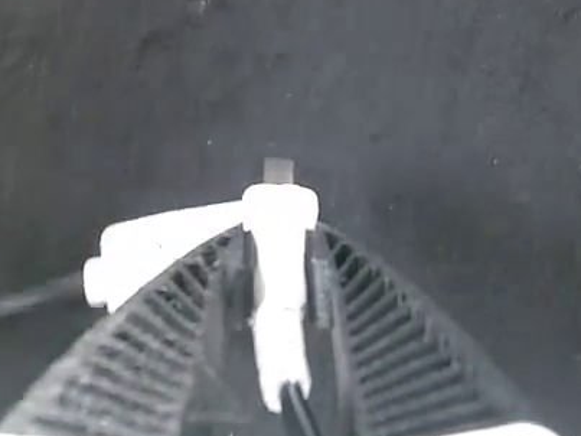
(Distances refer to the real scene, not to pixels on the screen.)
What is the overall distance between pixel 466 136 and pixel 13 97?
132 mm

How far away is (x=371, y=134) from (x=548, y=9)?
65 millimetres

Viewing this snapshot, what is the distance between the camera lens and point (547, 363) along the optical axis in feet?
0.598

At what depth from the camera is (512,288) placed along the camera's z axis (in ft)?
0.603

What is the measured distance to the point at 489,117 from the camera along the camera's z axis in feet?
0.613

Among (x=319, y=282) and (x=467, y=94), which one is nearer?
(x=319, y=282)

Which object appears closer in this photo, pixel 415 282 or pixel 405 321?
pixel 405 321

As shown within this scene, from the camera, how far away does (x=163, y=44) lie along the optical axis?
0.192m

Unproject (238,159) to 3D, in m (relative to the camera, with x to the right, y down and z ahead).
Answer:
(-0.015, -0.017, 0.189)

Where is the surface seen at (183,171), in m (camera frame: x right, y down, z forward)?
(-0.031, -0.014, 0.189)

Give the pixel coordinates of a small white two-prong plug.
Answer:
(277, 254)

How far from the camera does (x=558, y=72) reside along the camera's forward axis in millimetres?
187

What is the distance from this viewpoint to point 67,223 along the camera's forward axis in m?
0.190

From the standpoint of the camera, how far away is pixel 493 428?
3.22 inches

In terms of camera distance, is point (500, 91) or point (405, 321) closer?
point (405, 321)

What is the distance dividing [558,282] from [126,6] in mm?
148

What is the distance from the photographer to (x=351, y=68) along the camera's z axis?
7.45 inches

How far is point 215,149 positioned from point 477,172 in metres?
0.076
